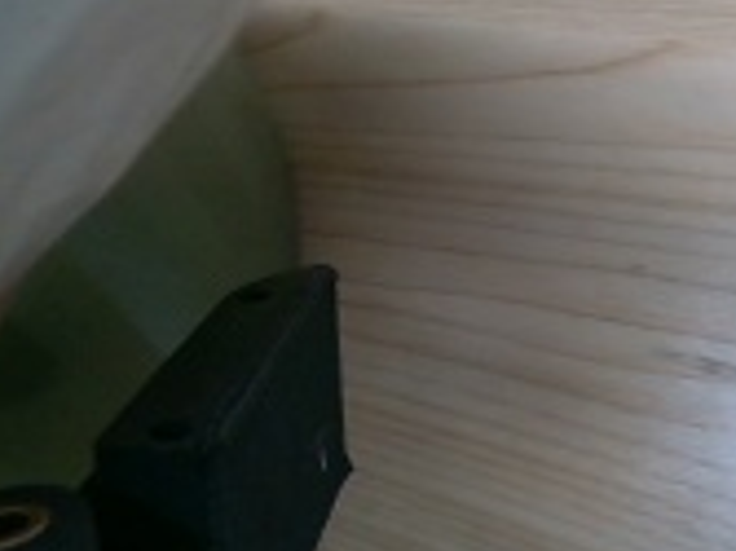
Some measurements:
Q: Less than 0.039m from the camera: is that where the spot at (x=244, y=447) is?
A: no
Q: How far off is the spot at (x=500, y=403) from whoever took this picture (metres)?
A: 0.127m
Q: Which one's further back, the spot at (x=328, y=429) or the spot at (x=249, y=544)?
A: the spot at (x=328, y=429)
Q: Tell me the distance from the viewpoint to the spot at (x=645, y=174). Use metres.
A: 0.137m
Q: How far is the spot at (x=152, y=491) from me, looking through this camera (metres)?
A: 0.071m
